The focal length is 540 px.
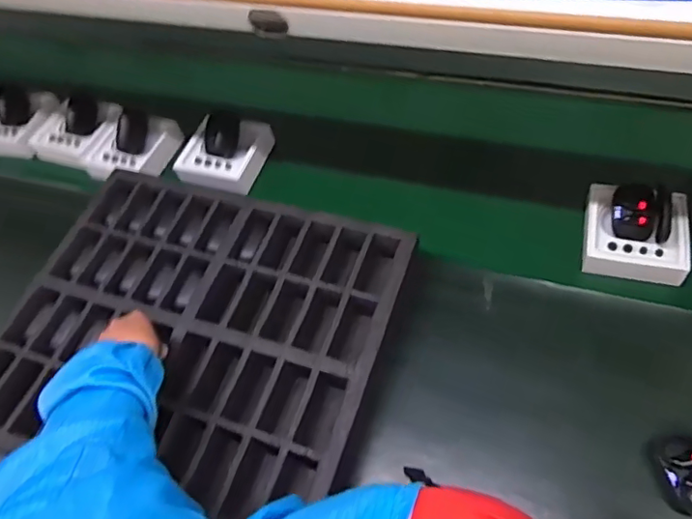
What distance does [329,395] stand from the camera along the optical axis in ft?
2.398

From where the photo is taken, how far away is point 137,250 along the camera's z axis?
0.858m

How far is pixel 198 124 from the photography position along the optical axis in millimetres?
1038

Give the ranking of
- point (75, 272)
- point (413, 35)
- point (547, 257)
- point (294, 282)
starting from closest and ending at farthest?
point (413, 35), point (294, 282), point (75, 272), point (547, 257)

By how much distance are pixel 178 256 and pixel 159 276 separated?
39 millimetres

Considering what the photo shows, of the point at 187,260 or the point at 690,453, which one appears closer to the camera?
the point at 690,453

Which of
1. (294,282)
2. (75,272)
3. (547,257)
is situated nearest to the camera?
(294,282)

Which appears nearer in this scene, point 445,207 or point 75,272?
point 75,272

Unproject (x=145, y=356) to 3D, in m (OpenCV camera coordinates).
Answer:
(-0.217, 0.103, 0.616)

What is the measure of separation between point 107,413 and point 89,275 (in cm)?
39.3

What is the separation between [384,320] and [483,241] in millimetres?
775

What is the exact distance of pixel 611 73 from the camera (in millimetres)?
999

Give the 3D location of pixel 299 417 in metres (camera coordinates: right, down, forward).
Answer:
(-0.054, 0.188, 0.674)

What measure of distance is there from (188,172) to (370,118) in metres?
0.709

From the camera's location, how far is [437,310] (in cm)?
84.4

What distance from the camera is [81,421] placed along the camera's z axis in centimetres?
50.2

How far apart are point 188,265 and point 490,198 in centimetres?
85.9

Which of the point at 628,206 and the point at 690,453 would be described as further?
the point at 628,206

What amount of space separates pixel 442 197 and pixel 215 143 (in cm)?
66.1

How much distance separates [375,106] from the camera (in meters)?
1.511

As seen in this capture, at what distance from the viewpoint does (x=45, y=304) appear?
0.837 m

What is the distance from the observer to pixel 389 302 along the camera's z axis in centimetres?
72.7

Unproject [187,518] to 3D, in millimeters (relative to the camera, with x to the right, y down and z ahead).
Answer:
(-90, 149, 332)
